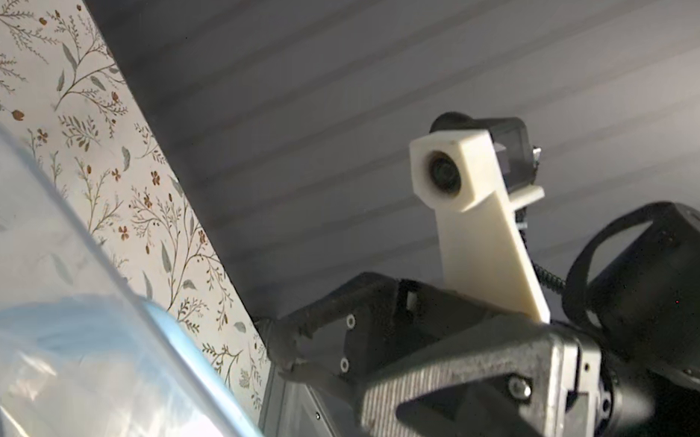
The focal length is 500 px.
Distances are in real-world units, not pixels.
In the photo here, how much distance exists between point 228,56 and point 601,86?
39.7cm

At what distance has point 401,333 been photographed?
11.10 inches

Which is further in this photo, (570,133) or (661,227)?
(570,133)

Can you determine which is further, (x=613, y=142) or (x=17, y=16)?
(x=613, y=142)

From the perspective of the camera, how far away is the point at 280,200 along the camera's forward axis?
0.654 metres

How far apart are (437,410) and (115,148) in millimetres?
383

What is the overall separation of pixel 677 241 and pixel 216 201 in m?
0.503

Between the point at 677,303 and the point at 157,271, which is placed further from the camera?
the point at 157,271

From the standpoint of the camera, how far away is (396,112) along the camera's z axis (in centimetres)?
59.6

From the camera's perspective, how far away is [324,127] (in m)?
0.606

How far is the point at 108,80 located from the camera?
0.479 m

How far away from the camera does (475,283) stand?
0.260 m

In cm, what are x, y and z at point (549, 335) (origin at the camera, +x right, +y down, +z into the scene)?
(6.7, 3.7, 21.2)

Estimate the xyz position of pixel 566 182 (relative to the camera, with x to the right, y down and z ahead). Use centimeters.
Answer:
(22.9, -4.4, 63.2)

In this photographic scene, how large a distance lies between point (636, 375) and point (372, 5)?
390mm

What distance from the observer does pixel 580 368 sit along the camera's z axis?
226mm

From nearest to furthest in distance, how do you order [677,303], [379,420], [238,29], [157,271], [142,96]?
1. [379,420]
2. [677,303]
3. [157,271]
4. [238,29]
5. [142,96]

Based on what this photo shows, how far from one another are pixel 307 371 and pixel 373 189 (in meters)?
0.408

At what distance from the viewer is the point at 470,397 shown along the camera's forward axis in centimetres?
10.5

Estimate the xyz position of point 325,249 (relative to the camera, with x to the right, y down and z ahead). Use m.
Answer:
(-0.039, 0.035, 0.685)

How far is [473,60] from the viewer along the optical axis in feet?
1.868

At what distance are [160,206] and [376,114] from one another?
0.266 m

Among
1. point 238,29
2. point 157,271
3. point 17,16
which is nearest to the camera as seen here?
point 17,16
